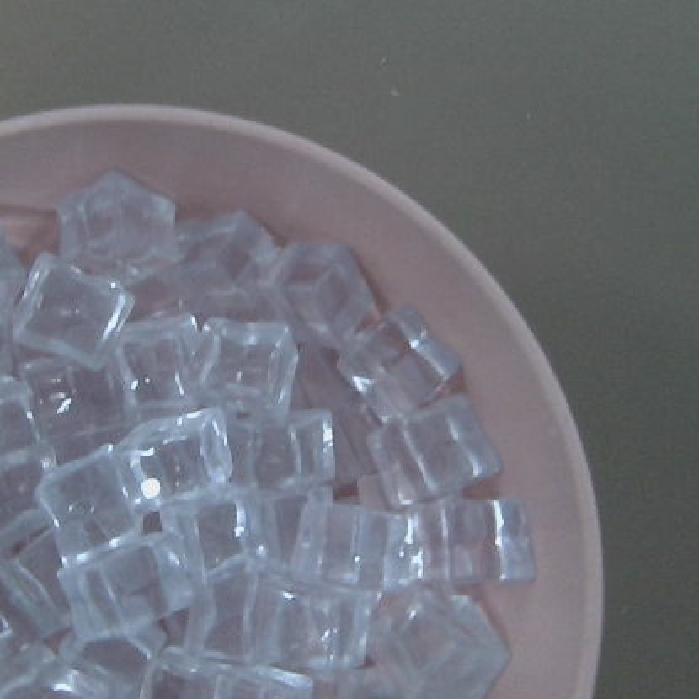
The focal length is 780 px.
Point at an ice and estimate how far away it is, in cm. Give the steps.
Location: (432, 450)
Edges: (380, 475), (482, 430)
Apparent span = sqrt((482 - 380)^2 + (475 - 430)^2) = 111 px
True span: about 3.3 cm
Depth = focal length * true span / apparent span = 780 * 3.3 / 111 = 23.2 cm
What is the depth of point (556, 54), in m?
0.30
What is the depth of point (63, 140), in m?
0.23
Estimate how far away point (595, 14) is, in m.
0.30
